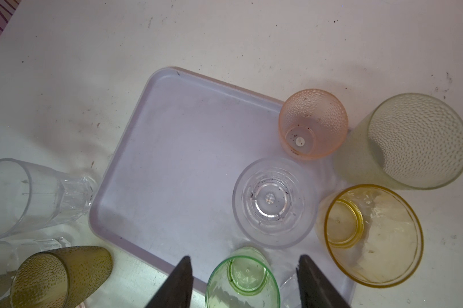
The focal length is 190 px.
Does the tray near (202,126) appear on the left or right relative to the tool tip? left
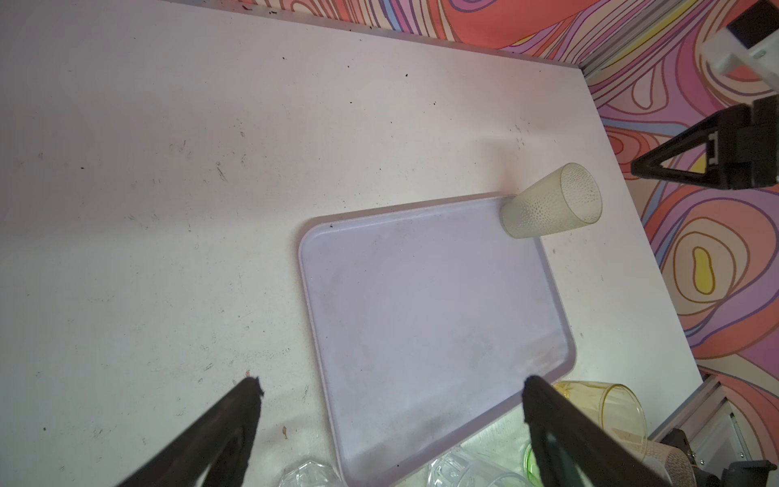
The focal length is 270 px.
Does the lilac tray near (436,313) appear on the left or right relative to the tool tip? right
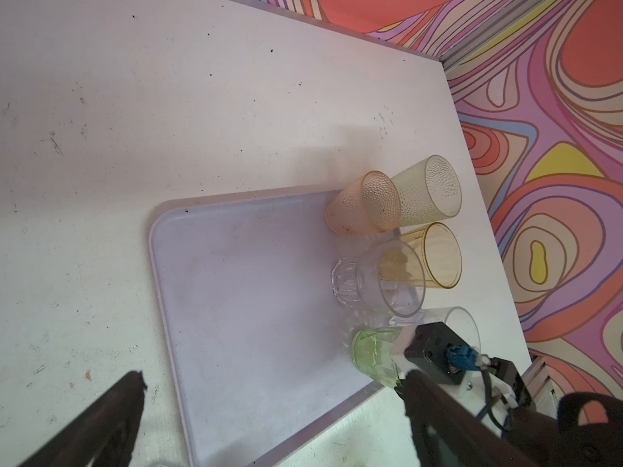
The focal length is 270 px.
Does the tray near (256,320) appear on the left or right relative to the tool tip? left
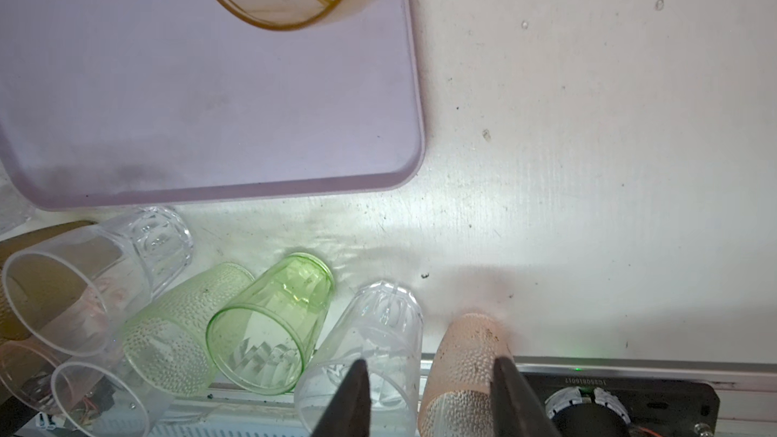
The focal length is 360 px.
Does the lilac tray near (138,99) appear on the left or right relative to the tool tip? left
